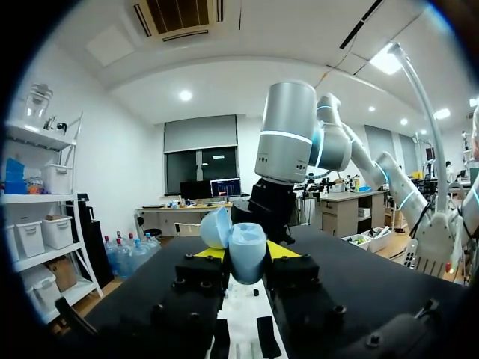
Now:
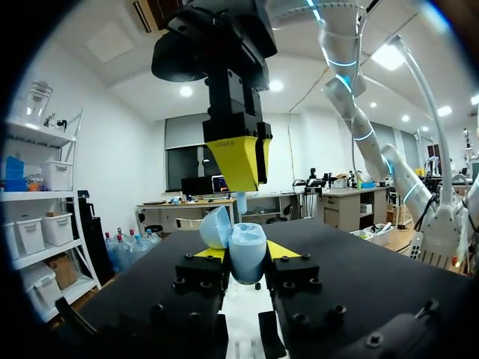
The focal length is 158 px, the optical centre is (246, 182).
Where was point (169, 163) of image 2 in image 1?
[168, 167]
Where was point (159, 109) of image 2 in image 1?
[159, 113]
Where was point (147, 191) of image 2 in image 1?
[146, 195]
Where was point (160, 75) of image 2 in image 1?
moved
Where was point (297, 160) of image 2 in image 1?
hidden
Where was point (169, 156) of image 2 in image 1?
[168, 160]
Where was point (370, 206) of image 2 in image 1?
[367, 210]
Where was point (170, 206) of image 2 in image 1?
[169, 210]
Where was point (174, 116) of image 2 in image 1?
[173, 120]
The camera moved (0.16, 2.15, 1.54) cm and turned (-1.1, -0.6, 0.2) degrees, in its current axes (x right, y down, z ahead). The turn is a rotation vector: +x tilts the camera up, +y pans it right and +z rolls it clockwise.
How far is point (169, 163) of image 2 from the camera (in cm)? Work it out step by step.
Match in image 1: (168, 167)
Lens distortion: too large to triangulate
Depth ≈ 295.7 cm
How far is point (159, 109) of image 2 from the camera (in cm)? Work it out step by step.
Match in image 1: (159, 113)
Lens distortion: too large to triangulate
Depth ≈ 237.5 cm
